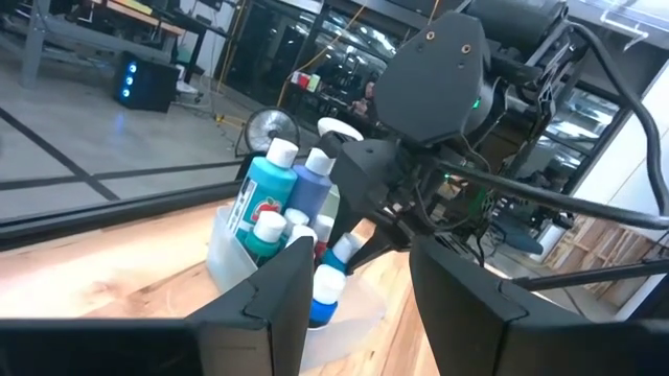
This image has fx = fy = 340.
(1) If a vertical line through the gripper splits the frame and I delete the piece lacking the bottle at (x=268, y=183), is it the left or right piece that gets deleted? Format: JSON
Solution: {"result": "right"}
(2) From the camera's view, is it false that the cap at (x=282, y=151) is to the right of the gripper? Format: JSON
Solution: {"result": "yes"}
